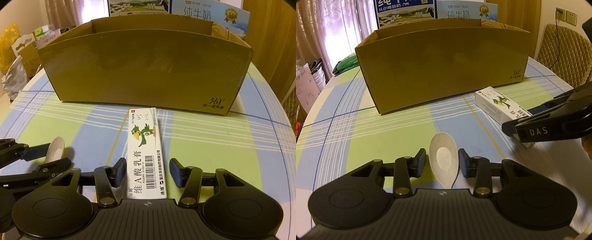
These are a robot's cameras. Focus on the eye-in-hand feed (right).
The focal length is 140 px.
Prompt: Say how far the pale speckled plastic spoon at (443,163) is from the table at (370,129). Spell it out.
Response: six inches

Prompt: which one closer to camera, the pale speckled plastic spoon at (443,163) or the table at (370,129)?
Response: the pale speckled plastic spoon

Prompt: Please determine how far apart the spot at (337,116) and the spot at (508,164) are. Spell it out.
Response: thirteen inches

Prompt: which of the spot at (380,99) and the spot at (508,164) does the camera see from farther away
Response: the spot at (380,99)

Prompt: What's the depth of the spot at (356,83) in this frame? Spell it out.
Response: thirteen inches

Prompt: How far is the spot at (398,189) to the spot at (380,99)? Spell it out.
Response: seven inches

